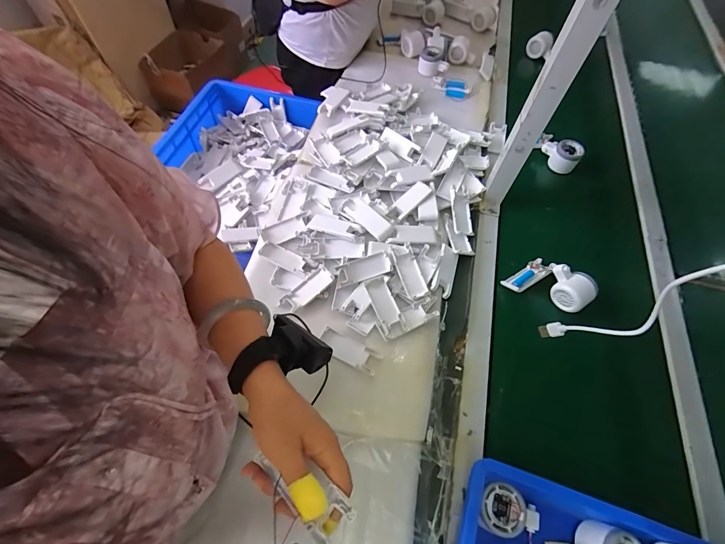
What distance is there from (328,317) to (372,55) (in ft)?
2.433

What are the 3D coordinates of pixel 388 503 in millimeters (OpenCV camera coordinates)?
(34, 311, 468)

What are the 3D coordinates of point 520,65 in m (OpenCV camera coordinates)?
(0.495, -0.646, 1.091)

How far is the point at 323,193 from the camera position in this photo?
2.285 feet

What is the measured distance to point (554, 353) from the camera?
588mm

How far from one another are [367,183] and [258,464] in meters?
0.538

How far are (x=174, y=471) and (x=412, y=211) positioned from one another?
0.560 metres

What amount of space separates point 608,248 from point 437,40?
0.708 m

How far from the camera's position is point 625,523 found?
420 millimetres

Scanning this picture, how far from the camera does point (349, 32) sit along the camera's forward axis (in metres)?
0.884

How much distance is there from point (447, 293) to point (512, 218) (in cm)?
45.3

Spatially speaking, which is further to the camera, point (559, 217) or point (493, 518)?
point (559, 217)

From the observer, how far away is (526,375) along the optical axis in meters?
0.571

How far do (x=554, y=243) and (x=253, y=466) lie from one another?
0.937 meters

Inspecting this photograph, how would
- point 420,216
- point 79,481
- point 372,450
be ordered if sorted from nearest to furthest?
point 79,481 → point 372,450 → point 420,216

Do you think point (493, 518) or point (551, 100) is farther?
point (551, 100)

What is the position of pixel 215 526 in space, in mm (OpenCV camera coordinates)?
(-186, 323, 441)

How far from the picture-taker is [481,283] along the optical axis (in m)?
0.644

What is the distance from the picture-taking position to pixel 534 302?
2.058 feet

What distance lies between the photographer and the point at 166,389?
27.7 centimetres

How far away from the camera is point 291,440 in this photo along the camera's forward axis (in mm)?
289

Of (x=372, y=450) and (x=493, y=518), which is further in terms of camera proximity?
(x=372, y=450)

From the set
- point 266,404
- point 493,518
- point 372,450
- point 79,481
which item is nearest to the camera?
point 79,481
